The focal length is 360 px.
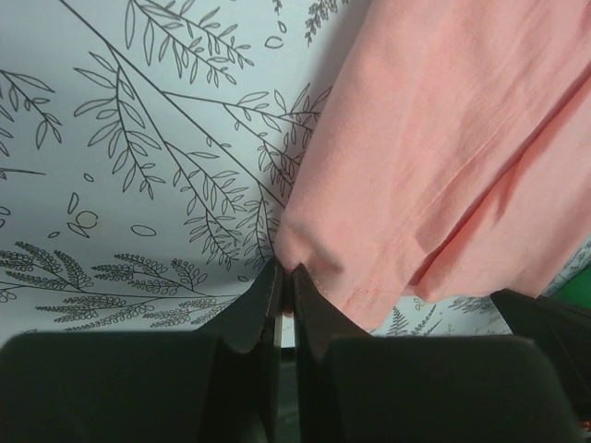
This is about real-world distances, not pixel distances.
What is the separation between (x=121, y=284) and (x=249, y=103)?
7.4 cm

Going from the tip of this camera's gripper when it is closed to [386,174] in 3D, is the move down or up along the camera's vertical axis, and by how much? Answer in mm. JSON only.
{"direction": "up", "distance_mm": 37}

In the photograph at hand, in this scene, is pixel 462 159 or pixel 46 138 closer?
pixel 46 138

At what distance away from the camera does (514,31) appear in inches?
4.93

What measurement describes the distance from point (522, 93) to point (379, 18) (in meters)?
0.08

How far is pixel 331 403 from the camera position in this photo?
0.03 m

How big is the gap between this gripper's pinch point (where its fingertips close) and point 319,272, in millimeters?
14

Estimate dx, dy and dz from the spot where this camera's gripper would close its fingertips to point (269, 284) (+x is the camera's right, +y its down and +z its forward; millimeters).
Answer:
(-5, 0, -37)

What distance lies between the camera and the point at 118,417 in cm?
2.9

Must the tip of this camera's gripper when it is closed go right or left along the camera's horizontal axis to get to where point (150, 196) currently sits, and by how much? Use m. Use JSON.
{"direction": "left", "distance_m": 0.040}

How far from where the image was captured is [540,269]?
24.6 centimetres

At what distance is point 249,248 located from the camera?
0.454ft

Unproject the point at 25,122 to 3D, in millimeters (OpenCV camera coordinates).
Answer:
(-61, -24, 83)

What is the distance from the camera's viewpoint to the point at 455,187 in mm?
159

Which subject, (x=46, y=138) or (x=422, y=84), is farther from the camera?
(x=422, y=84)

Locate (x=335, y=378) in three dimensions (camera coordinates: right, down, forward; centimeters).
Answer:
(0.4, 1.3, 3.1)

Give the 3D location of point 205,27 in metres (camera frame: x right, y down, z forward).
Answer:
(-0.020, -0.048, 0.087)

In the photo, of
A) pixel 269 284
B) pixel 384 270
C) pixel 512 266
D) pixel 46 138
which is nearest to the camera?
pixel 46 138

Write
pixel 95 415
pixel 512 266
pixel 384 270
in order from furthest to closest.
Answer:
pixel 512 266, pixel 384 270, pixel 95 415

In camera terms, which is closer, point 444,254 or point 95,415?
point 95,415

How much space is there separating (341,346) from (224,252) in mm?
105

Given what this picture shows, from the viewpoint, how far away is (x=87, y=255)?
0.11 metres

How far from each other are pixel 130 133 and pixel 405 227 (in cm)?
11.9

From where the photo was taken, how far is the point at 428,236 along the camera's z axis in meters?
0.17

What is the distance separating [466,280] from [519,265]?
50mm

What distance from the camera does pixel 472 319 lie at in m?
0.29

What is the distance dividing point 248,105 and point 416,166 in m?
0.07
